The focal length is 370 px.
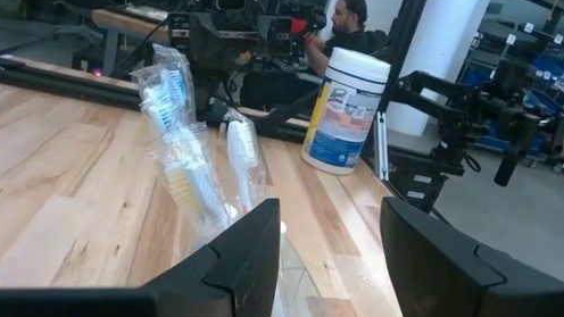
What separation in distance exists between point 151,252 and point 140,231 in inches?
1.43

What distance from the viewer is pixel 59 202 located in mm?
394

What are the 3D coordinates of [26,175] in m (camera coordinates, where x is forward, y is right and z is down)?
(0.423, -0.284, 0.019)

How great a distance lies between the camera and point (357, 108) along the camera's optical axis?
61.0cm

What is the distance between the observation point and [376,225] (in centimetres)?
53.7

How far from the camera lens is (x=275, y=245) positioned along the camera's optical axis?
0.093 meters

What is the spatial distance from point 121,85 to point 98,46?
2.032 meters

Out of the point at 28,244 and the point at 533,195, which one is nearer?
the point at 28,244

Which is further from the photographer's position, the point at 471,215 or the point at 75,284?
the point at 471,215

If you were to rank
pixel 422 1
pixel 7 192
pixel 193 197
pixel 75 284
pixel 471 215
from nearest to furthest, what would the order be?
pixel 193 197
pixel 75 284
pixel 7 192
pixel 422 1
pixel 471 215

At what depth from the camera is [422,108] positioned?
0.891 m

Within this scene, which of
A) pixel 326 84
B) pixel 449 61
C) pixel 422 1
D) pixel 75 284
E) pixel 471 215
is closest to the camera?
pixel 75 284

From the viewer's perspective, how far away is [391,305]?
385 mm

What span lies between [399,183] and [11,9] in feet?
16.764

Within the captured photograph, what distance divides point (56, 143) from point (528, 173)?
563.8cm

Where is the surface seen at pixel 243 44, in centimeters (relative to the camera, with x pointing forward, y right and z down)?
(54.4, -5.6, -16.8)

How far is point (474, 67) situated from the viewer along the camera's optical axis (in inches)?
190.86

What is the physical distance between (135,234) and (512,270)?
1.228 ft

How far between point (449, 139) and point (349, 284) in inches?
23.36

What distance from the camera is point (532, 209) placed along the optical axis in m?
3.511

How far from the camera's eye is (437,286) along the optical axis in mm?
72

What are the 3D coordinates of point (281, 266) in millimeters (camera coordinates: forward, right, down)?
(395, 0, 115)
